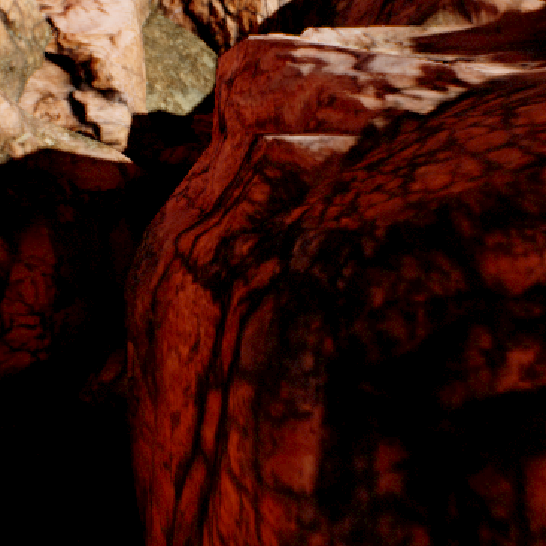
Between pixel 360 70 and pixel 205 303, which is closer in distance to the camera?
pixel 205 303

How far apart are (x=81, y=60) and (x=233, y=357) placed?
1519cm

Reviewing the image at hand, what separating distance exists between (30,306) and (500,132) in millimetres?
10862

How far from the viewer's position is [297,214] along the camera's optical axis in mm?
6401

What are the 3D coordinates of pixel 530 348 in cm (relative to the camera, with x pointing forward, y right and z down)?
(439, 221, 60)

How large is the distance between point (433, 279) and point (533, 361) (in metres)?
1.04

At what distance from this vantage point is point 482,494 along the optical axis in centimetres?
480

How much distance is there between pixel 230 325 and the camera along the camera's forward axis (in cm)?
611

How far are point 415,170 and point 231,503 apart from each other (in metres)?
4.08

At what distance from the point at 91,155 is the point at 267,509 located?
12.8 meters

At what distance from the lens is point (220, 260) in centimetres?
715

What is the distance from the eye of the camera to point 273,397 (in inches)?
194

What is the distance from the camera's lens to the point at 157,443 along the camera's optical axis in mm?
9171

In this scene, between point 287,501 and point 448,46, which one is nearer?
point 287,501

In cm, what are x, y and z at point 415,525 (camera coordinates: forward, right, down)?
(482, 127, 222)

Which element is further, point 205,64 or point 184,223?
point 205,64

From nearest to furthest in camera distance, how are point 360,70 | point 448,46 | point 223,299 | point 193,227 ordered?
point 223,299
point 360,70
point 193,227
point 448,46

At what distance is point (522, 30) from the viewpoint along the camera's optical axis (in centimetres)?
1565

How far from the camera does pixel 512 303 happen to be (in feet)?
14.5

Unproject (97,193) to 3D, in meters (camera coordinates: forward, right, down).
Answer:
(14.44, -5.49, -2.55)

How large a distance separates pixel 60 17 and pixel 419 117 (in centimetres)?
1636

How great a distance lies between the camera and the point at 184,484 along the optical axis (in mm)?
7166

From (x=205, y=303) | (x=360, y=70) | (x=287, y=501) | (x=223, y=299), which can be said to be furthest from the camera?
(x=360, y=70)
